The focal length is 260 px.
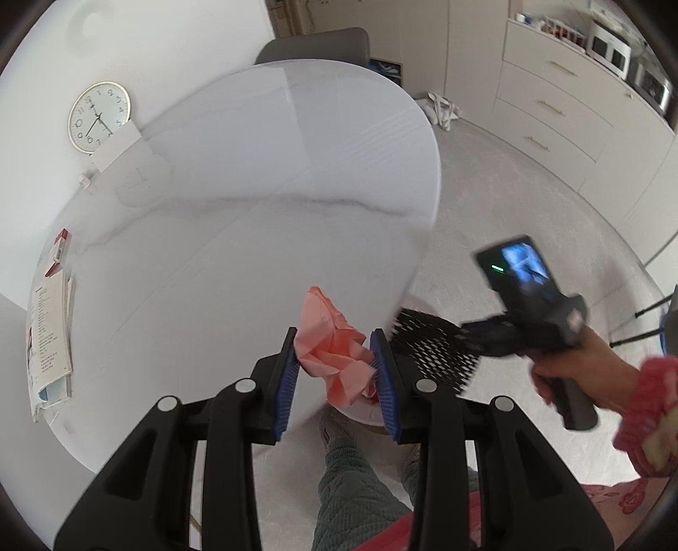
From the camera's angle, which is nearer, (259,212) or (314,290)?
(314,290)

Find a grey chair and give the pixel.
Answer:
(315, 46)

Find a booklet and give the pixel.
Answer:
(48, 339)

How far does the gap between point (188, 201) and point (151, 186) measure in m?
0.161

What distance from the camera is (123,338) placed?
0.879 feet

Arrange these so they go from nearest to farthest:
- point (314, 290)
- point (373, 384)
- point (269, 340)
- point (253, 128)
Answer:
point (373, 384)
point (314, 290)
point (269, 340)
point (253, 128)

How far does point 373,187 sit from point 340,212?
0.057 metres

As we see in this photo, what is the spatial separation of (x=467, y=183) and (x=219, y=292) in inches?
56.20

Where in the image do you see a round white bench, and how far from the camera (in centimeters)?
[263,221], 31.6 centimeters

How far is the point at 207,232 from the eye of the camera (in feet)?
1.058

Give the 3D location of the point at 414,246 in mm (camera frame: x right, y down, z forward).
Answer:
(86, -33, 272)

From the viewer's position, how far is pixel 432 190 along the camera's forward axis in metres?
0.305

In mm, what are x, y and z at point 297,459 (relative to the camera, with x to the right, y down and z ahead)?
(-137, 679, 788)

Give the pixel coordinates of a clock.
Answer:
(99, 116)

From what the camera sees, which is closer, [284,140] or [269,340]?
[269,340]

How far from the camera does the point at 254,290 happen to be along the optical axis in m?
0.272

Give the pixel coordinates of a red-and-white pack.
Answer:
(59, 250)

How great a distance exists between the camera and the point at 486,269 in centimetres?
19.2

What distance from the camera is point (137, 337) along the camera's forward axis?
266 mm

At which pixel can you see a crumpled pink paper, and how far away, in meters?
(334, 352), 0.107 meters

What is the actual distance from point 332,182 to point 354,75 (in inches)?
17.01

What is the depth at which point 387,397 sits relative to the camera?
80 mm

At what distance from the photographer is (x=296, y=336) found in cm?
10.8
